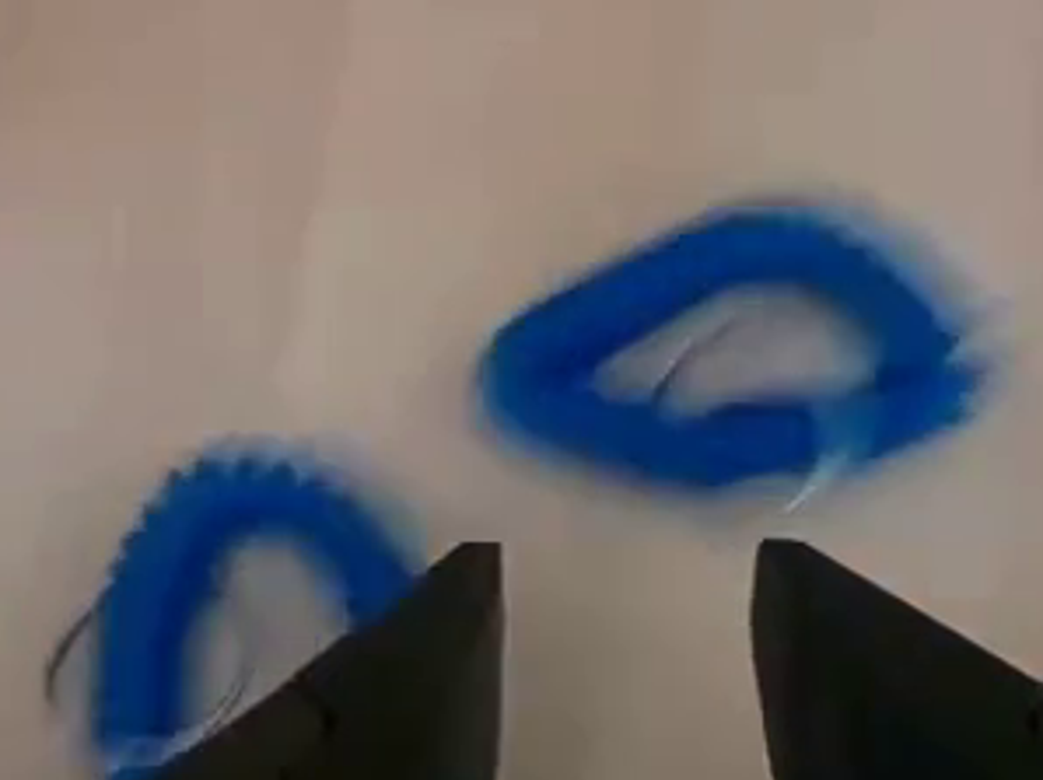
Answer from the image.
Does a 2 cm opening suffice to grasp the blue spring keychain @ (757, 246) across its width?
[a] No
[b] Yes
[a] No
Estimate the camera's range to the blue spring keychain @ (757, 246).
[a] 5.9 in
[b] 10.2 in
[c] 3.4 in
[a] 5.9 in
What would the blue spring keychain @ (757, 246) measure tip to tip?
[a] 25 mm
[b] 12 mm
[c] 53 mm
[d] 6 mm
[c] 53 mm
